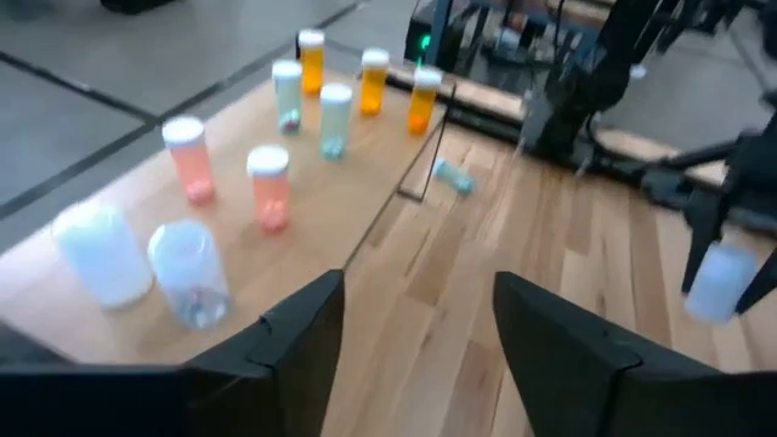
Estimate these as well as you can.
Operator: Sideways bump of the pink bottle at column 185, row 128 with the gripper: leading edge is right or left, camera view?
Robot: left
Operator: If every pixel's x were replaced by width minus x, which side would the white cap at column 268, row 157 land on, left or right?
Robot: right
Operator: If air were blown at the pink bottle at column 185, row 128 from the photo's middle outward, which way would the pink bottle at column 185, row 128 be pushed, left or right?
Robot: left
